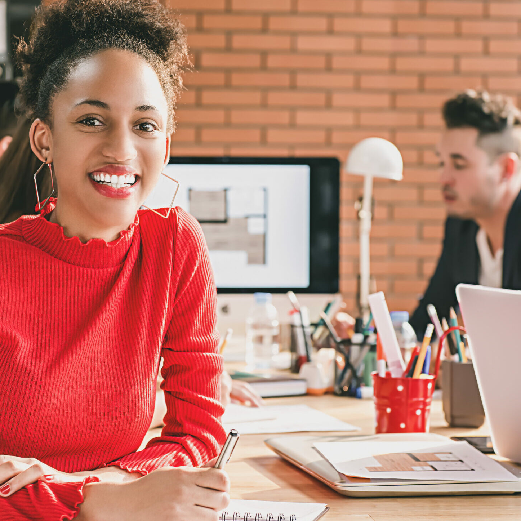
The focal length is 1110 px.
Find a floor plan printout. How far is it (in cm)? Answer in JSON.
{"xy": [413, 460], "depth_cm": 155.0}
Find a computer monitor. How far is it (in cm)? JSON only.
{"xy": [263, 218], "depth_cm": 261.7}
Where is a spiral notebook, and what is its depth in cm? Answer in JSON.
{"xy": [272, 511], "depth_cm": 142.1}
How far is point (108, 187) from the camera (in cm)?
150.3
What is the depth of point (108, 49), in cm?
150.3
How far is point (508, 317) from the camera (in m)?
1.575
